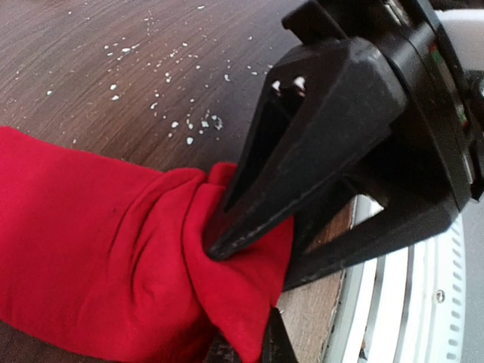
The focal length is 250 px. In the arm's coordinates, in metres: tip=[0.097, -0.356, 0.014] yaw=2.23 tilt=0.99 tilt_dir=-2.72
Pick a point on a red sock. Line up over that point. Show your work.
Red sock: pixel (108, 276)
Where the gripper would land: (246, 318)
Error right in the image: about -0.058 m
Error up in the image: about 0.011 m
Image right, in the arm's axes = (cos(yaw), sin(yaw)) = (cos(2.23), sin(2.23)) = (-0.612, 0.790)
Image up, in the arm's axes = (-sin(yaw), cos(yaw)) = (-0.790, -0.612)
Move = error right * image right + error up * image up = -0.058 * (-0.612, 0.790) + 0.011 * (-0.790, -0.612) = (0.027, -0.053) m
New position = tip + move = (0.097, -0.356) + (0.027, -0.053) = (0.124, -0.409) m
Length of the move = sqrt(0.027^2 + (-0.053)^2) = 0.059 m
Lined up before the move (within 0.02 m)? 0.059 >= 0.02, so no
